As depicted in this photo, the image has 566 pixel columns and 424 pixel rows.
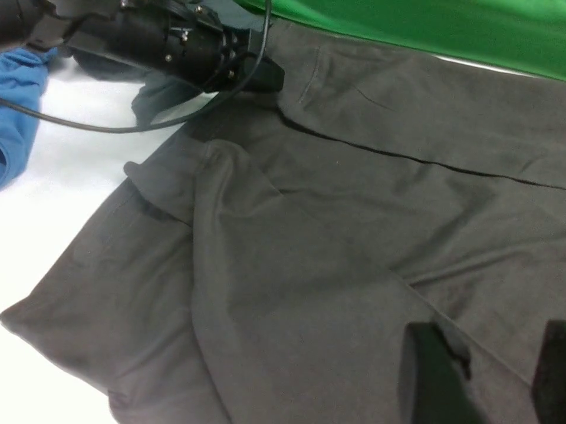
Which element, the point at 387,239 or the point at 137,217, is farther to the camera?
the point at 137,217

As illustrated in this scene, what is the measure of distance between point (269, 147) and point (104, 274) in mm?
205

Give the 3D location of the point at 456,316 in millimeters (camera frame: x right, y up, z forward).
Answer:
(136, -82, 416)

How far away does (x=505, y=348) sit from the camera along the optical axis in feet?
1.299

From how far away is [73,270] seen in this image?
0.521m

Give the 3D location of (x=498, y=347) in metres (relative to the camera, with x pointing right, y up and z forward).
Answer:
(0.161, -0.102, 0.397)

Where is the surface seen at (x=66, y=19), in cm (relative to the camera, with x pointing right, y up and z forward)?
(-15.8, 14.0, 39.7)

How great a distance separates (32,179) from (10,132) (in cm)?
7.0

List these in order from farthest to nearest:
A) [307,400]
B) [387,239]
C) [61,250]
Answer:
[61,250] > [387,239] > [307,400]

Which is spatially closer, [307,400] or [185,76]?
[307,400]

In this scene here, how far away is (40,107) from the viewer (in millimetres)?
670

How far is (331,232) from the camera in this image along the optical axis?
0.482 m

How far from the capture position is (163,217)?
535mm

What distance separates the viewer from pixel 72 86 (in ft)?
2.233

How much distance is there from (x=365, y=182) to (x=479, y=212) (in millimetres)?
107

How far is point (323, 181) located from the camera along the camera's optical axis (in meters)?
0.518

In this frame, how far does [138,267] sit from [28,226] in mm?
148

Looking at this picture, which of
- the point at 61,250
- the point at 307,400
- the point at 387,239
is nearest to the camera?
the point at 307,400

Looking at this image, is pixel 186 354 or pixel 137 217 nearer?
pixel 186 354

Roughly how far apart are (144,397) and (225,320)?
0.089 metres

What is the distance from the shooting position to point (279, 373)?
0.416 meters

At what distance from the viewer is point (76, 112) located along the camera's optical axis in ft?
2.137

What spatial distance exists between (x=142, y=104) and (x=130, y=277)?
0.225 metres
